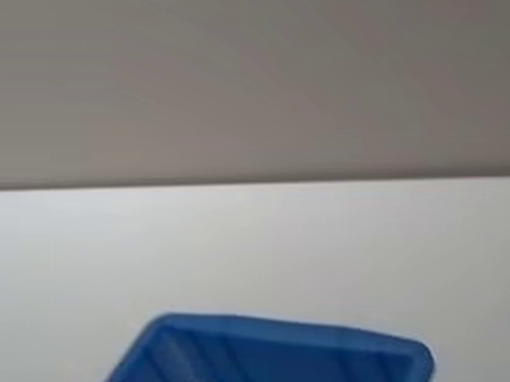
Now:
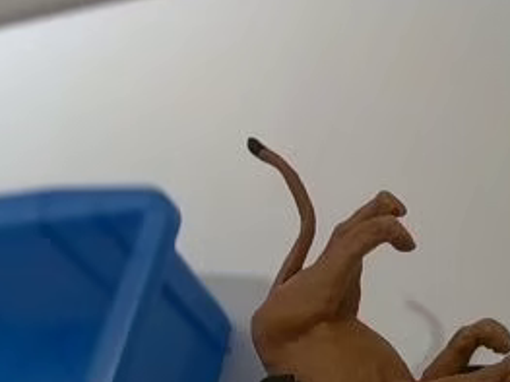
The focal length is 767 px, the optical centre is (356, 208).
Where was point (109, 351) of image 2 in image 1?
out of view
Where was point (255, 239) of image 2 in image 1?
out of view
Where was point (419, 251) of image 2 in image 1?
out of view
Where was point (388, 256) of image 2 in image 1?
out of view
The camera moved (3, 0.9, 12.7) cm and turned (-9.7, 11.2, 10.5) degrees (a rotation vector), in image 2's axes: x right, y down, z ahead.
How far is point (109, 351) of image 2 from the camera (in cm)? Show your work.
In image 1: out of view, so can't triangulate
Depth by eye ≈ 21.7 cm
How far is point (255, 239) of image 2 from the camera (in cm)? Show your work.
In image 1: out of view, so can't triangulate
Depth by eye ≈ 32.6 cm
